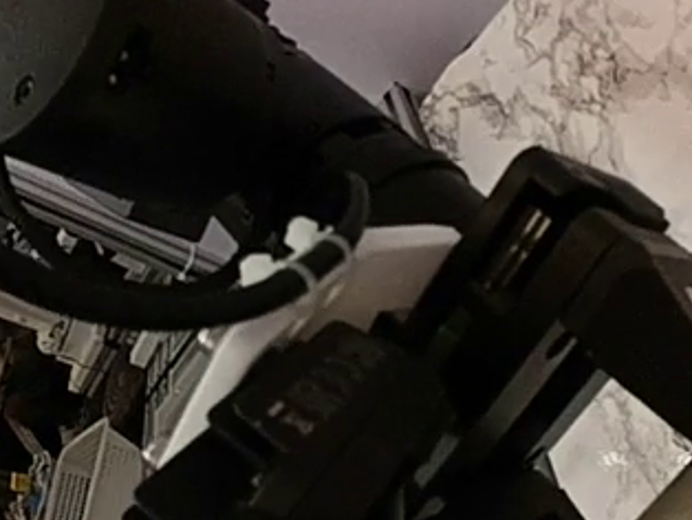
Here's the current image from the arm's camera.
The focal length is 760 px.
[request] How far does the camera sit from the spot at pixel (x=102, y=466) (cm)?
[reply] 125 centimeters.
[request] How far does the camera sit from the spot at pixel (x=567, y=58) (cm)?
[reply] 52 centimeters.
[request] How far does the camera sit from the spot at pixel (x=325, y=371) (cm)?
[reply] 10 centimeters.
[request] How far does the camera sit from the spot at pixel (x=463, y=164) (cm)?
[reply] 59 centimeters.
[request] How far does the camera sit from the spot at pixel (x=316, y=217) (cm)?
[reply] 18 centimeters.
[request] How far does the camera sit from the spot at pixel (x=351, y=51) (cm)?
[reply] 72 centimeters.
